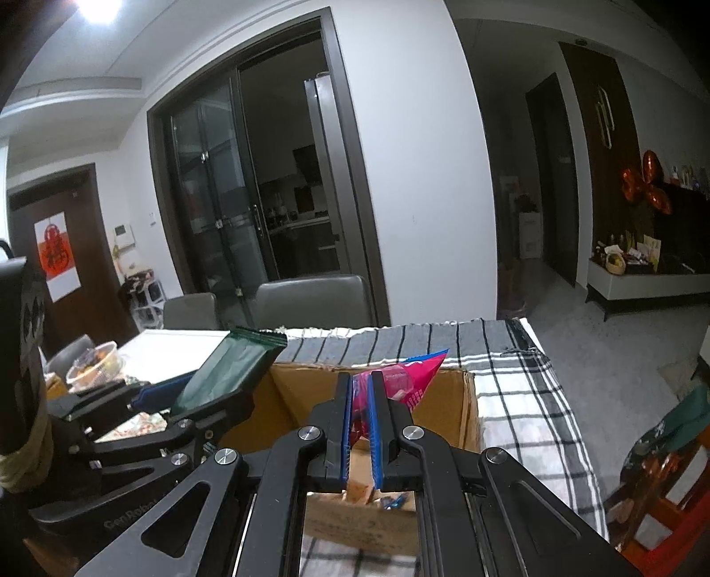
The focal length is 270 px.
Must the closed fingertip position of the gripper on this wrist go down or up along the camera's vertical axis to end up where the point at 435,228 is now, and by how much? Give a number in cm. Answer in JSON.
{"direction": "up", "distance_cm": 40.8}

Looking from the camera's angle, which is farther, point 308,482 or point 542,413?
point 542,413

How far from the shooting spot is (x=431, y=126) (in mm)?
1030

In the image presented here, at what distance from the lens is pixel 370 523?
5.73 inches

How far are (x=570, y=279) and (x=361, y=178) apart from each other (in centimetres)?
233.2

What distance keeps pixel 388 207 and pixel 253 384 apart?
1.243m

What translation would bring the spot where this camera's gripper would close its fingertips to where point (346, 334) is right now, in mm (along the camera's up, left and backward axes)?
(-33, 31, -522)

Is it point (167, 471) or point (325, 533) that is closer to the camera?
point (167, 471)

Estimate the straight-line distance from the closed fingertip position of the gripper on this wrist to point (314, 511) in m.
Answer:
0.124

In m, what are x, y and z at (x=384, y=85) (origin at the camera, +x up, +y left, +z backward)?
(1.037, -0.119, -0.979)

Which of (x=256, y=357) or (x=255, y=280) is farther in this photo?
(x=255, y=280)

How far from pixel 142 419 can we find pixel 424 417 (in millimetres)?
605

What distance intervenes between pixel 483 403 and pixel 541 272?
2832mm

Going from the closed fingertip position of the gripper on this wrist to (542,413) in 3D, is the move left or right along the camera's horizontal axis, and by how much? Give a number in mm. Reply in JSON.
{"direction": "right", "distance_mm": 269}

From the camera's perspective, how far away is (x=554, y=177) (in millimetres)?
2110

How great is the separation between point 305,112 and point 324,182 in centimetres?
227.4

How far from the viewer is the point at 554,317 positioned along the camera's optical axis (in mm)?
1726

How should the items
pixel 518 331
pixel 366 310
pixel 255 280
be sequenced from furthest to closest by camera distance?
1. pixel 255 280
2. pixel 366 310
3. pixel 518 331

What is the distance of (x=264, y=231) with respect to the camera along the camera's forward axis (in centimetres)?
157.7

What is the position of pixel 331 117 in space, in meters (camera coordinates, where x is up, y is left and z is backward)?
(1.030, 0.151, -1.238)

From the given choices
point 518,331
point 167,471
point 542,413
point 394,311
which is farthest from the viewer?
point 394,311

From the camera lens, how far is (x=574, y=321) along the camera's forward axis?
5.269 feet

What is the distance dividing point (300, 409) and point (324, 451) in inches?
10.90

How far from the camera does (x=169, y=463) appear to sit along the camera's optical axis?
0.225 ft

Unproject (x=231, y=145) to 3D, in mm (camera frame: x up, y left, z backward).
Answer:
(1005, 801, -1373)

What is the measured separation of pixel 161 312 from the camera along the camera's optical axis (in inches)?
70.66

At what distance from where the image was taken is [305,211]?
3663mm
